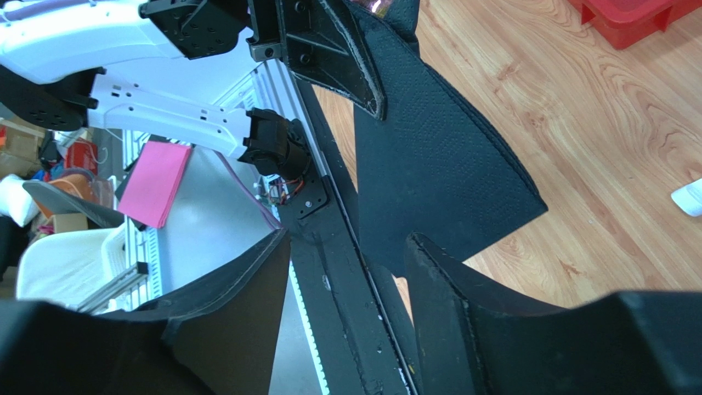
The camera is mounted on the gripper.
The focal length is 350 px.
left or right from the gripper to the red tray at pixel x=627, y=20: right
the red tray at pixel x=627, y=20 forward distance from tips along the tool axis (millimeters): 299
